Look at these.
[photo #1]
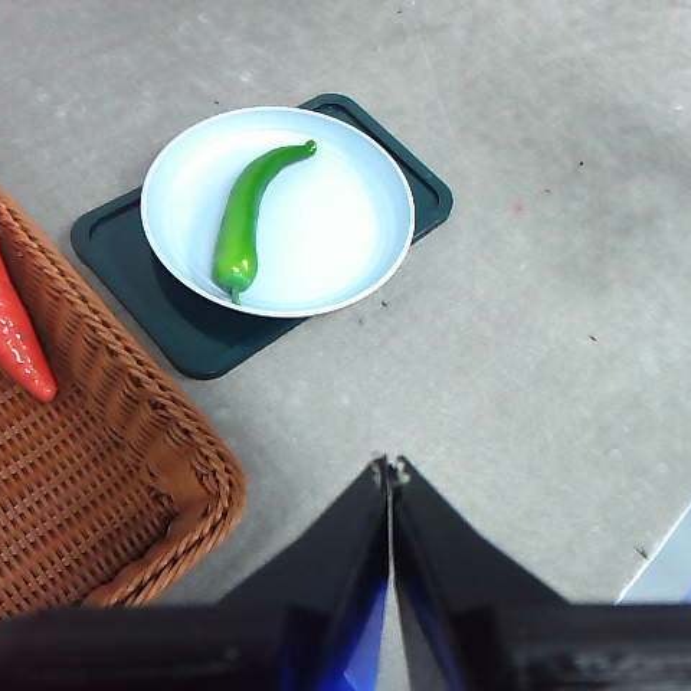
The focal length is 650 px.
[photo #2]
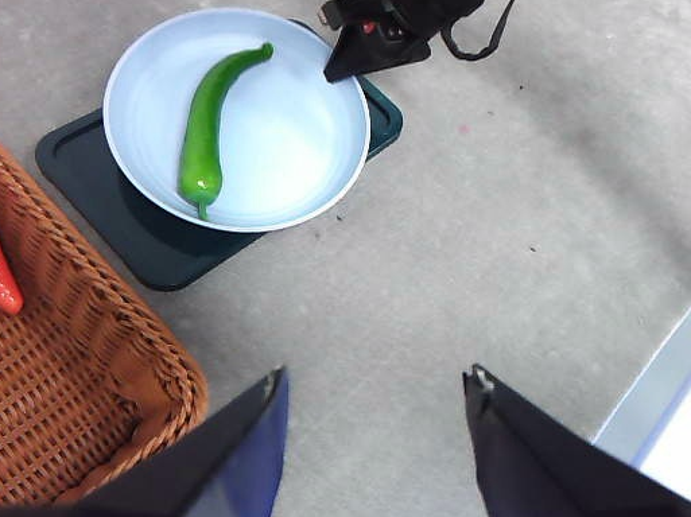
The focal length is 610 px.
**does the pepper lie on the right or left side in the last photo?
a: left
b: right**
a

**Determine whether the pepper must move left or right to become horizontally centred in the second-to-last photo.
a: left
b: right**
b

